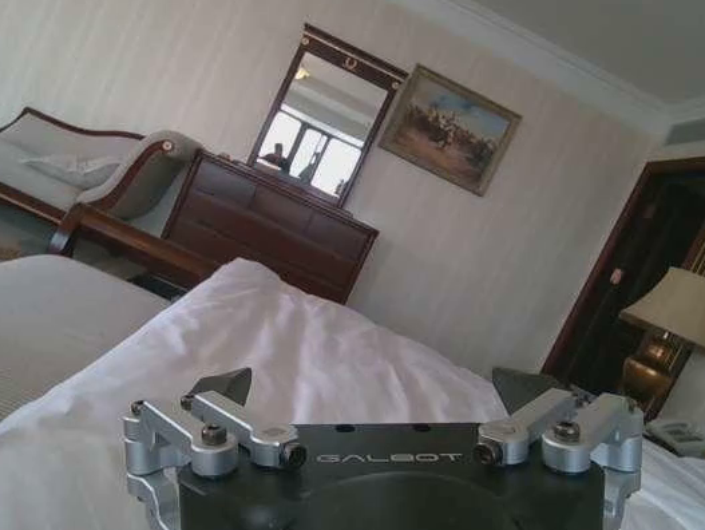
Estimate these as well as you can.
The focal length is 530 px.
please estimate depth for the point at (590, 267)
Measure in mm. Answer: Maybe 3696 mm.
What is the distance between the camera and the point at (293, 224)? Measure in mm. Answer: Approximately 3029 mm.
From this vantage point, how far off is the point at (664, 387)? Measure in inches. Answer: It's 95.7 in away.
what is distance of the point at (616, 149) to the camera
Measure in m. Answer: 3.609 m.
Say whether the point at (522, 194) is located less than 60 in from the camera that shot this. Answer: No
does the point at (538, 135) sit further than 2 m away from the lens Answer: Yes
